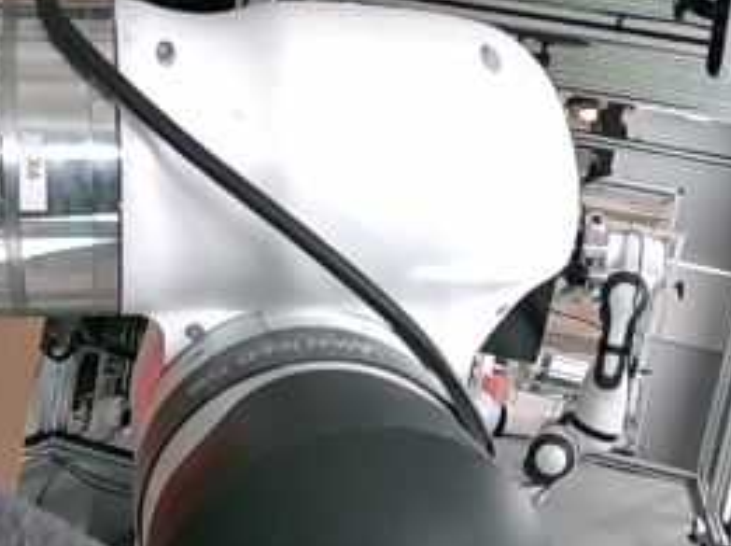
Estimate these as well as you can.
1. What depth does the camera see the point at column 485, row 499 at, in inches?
10.9 in
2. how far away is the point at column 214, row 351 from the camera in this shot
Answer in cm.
34.1 cm
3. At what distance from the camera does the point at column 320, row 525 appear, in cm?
26.2 cm
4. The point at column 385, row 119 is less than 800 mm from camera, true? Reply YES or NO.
YES
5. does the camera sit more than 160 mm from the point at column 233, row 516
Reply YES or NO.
YES
